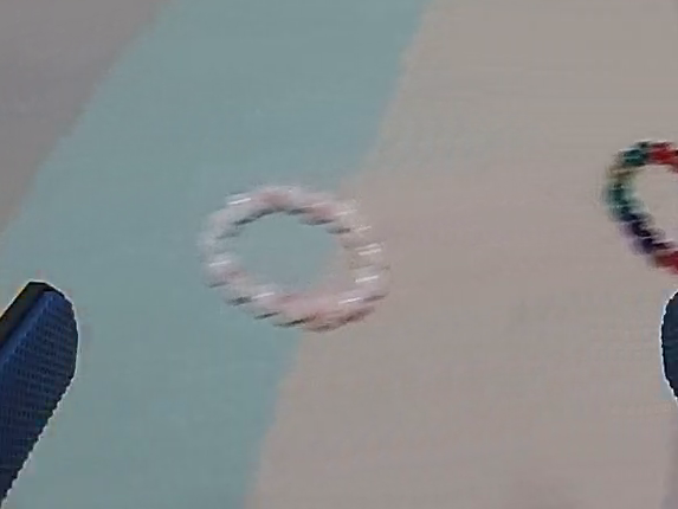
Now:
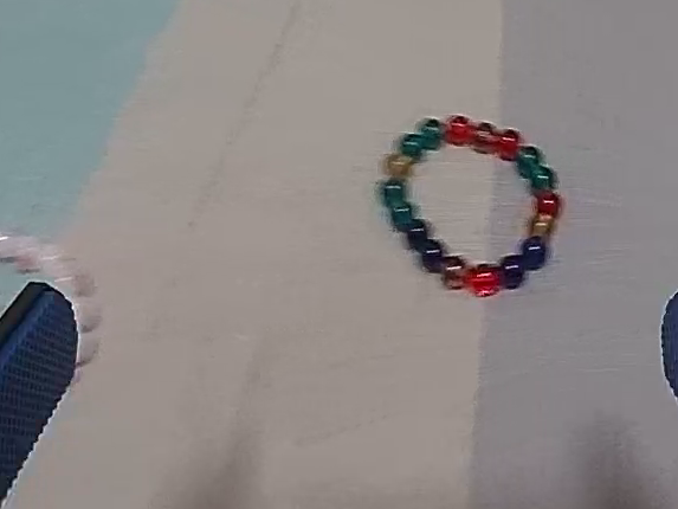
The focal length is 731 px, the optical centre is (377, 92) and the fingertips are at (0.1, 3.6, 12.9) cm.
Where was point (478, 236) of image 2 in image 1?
out of view
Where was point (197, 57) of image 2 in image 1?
[449, 65]
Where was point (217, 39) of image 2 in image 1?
[463, 53]
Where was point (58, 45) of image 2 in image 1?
[319, 35]
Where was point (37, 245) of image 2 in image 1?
[333, 200]
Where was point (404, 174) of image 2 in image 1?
[625, 179]
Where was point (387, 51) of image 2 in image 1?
[602, 84]
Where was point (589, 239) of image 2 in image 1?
out of view
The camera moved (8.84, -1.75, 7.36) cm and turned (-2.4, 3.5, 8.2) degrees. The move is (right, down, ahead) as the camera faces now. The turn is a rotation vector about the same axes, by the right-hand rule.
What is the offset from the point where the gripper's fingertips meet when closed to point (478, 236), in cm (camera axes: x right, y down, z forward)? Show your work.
In image 1: out of view, so can't triangulate
Depth ≈ 23.6 cm
Right of the camera = (x − centre x) × depth / focal length = (478 − 377) × 23.6 / 731 = 3.3 cm
Down from the camera = (y − centre y) × depth / focal length = (236 − 92) × 23.6 / 731 = 4.6 cm
From the fingertips = (right, down, depth) − fingertips = (3.3, 4.6, 23.6) − (0.1, 3.6, 12.9) = (3.2, 1.0, 10.7) cm
Between the fingers? no
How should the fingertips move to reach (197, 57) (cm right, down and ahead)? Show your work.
In image 1: (449, 65)
Lens distortion: small
With the camera's turn undone = (449, 65) rotated by (2.4, -3.5, -8.2) degrees = (398, 28)
Parallax in x = 398 − 197 = 201 px
Pixels from centre = 398 − 377 = 21 px
Depth = (focal length × move right − pixels from centre × move ahead) / parallax = (731 × 8.84 − 21 × 7.36) / 201 = (6462.04 − 154.56) / 201 = 6307.48 / 201 = 31.4 cm
Right of the camera ≈ -7.9 cm
Down from the camera ≈ -1.5 cm
From the fingertips = (right, down, depth) − fingertips = (-7.9, -1.5, 31.4) − (0.1, 3.6, 12.9) = (-8.0, -5.1, 18.5) cm
Between the fingers? no
